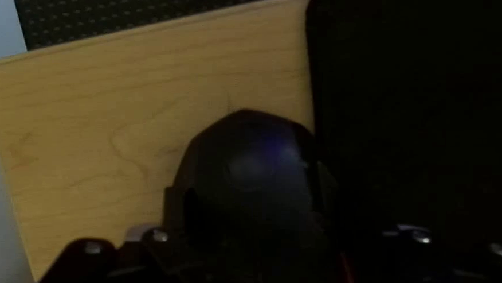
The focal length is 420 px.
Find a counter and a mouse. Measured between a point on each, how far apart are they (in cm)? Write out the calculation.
Counter: at (80, 120), depth ~ 17.8 cm
Mouse: at (251, 178), depth ~ 14.5 cm
Difference across the image ~ 7.2 cm
Depth difference = 17.8 - 14.5 = 3.3 cm
Straight-line distance = sqrt(difference across the image**2 + depth difference**2) = sqrt(7.2**2 + 3.3**2) = 7.9 cm
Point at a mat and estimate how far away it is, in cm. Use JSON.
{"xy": [424, 98], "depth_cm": 15.7}
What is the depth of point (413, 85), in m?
0.156
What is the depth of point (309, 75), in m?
0.160
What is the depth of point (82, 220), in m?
0.191
